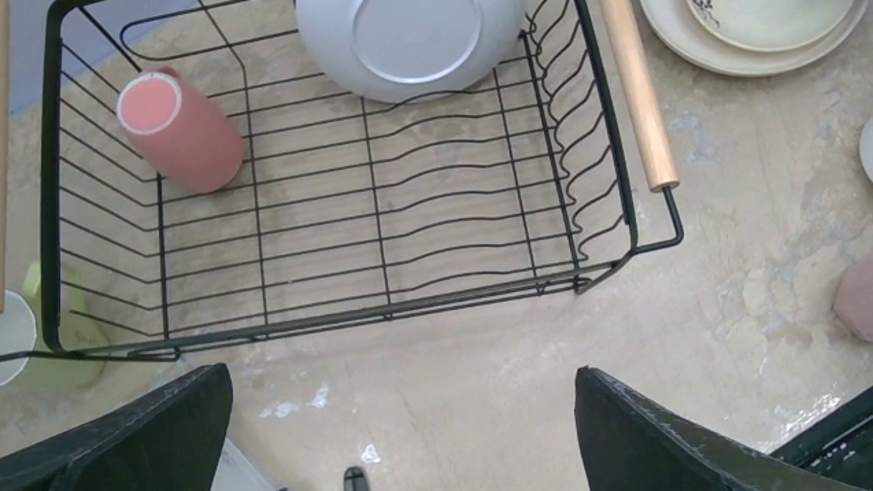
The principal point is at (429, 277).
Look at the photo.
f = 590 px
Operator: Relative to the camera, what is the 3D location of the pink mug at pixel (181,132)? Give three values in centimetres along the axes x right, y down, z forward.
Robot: [-20.9, -12.3, 49.6]
